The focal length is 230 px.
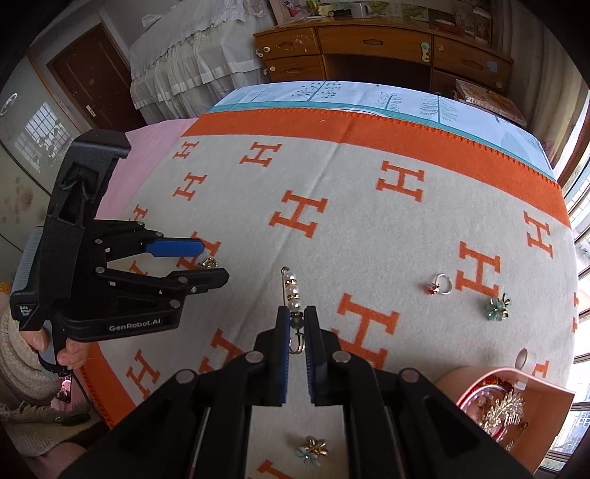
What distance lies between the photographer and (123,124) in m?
1.602

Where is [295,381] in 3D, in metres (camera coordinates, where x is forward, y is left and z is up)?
(0.145, 0.000, -0.092)

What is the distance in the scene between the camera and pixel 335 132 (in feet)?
0.821

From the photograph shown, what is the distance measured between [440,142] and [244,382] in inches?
11.69

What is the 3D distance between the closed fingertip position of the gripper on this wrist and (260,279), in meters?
0.067

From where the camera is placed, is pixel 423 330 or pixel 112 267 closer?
pixel 423 330

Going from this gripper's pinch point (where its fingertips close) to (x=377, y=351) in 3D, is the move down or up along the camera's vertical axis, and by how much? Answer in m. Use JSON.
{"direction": "down", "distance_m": 0.032}

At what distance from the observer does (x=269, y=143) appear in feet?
0.889

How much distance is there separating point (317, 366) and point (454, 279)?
13.8 cm

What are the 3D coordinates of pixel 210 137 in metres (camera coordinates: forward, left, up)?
(0.325, 0.144, 0.196)

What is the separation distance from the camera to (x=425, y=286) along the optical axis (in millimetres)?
150

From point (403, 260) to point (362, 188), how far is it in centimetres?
8.1

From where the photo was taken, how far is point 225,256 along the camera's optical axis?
0.680 ft

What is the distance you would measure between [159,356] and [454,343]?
10.27 inches

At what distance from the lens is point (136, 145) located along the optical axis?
0.785 meters

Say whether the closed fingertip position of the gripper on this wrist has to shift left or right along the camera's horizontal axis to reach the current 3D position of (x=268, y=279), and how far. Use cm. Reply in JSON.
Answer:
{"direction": "left", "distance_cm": 2.4}

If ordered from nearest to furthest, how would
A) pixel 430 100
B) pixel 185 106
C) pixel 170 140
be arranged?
pixel 430 100 < pixel 170 140 < pixel 185 106

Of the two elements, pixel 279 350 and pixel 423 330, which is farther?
pixel 423 330

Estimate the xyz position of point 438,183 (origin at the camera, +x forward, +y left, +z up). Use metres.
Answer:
(0.185, -0.142, 0.070)

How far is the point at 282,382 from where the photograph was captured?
0.075 metres

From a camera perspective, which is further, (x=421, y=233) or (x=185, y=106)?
(x=185, y=106)

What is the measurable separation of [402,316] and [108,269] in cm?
20.6

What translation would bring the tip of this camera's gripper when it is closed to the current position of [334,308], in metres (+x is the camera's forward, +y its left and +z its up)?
(0.033, -0.028, -0.004)

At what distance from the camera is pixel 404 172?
200 millimetres

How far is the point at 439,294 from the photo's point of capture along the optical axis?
144 mm

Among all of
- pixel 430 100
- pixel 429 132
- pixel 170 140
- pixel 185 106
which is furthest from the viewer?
pixel 185 106

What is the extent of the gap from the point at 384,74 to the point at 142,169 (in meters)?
1.074
